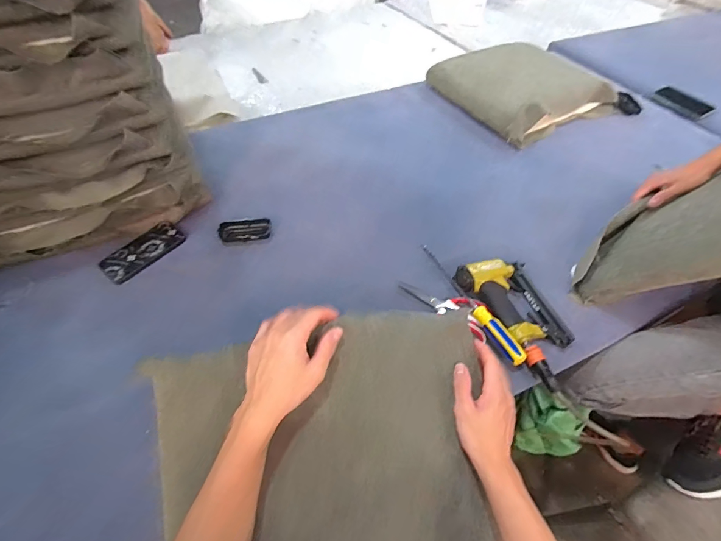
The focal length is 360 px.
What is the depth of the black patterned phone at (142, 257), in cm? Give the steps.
Edge pixels: (105, 276), (179, 227)
Real size parallel to the image plane: about 18.5 cm
Size in the image = sqrt((179 - 105)^2 + (276 - 227)^2) = 89 px
Distance from the camera = focal length * real size / size in the image = 360 * 18.5 / 89 = 74.8 cm
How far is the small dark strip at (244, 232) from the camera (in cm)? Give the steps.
Edge pixels: (217, 234), (271, 227)
Real size parallel to the image plane: about 11.7 cm
Size in the image = sqrt((271 - 217)^2 + (234 - 227)^2) = 54 px
Distance from the camera = focal length * real size / size in the image = 360 * 11.7 / 54 = 78.0 cm
